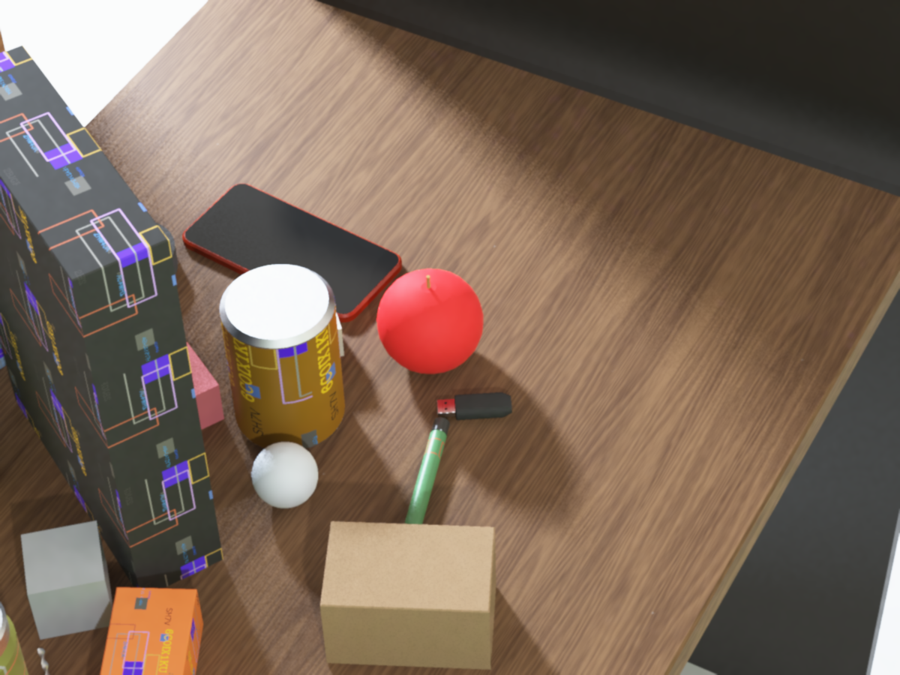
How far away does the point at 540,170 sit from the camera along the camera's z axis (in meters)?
1.629

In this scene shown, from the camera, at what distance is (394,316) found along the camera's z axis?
145.5cm

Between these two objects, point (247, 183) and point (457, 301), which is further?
point (247, 183)

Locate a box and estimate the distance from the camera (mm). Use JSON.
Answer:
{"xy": [409, 595], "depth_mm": 1294}

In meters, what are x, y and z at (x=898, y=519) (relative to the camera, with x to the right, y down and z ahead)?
(0.395, 0.160, 1.917)

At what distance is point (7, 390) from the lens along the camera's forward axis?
1.494 meters

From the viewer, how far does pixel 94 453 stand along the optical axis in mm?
1306

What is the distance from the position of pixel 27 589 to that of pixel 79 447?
9.2 cm

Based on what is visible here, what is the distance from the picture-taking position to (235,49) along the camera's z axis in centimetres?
173.4

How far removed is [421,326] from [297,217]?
18.8 cm

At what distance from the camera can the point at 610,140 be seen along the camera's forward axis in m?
1.650

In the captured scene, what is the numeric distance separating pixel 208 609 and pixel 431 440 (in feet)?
0.618

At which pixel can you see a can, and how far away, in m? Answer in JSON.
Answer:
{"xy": [283, 355], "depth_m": 1.375}

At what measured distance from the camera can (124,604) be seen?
1.322m

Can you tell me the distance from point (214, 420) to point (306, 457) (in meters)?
0.097

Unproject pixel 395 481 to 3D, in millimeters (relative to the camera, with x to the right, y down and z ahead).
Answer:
(-36, 94, 1431)

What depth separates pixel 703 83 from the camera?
1677 mm

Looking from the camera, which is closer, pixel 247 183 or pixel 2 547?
pixel 2 547

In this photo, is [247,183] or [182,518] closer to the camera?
[182,518]
